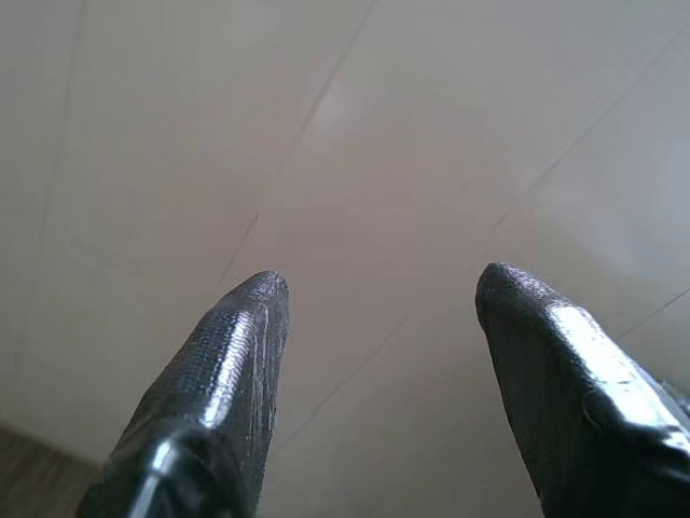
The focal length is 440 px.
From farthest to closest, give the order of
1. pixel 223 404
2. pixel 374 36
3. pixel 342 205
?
pixel 342 205
pixel 374 36
pixel 223 404

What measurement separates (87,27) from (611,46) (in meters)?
0.42

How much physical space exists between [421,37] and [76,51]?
30.1cm

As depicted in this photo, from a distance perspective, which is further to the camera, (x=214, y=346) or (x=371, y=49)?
(x=371, y=49)

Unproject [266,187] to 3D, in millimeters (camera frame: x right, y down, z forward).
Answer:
(-78, -67, 434)

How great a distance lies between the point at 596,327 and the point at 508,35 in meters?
0.33

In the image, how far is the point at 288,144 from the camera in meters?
0.41

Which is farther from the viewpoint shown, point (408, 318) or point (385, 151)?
point (408, 318)

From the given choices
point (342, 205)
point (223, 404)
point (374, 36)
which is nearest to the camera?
point (223, 404)

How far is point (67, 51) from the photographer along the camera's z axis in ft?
1.27

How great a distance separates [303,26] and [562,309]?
343 millimetres

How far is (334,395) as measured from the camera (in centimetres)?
60.7

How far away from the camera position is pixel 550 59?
1.114ft

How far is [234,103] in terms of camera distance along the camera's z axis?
1.282 feet

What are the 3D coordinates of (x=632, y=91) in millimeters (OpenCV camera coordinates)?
(227, -129, 345)

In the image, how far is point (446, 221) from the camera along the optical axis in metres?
0.43

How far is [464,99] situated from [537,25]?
73mm

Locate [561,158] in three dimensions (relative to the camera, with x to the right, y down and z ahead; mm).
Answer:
(189, -85, 383)

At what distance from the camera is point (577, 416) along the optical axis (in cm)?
6.0

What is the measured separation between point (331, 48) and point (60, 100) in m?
0.27

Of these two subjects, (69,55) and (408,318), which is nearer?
(69,55)

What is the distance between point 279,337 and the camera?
0.09 meters

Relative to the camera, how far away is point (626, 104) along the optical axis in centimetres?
35.1
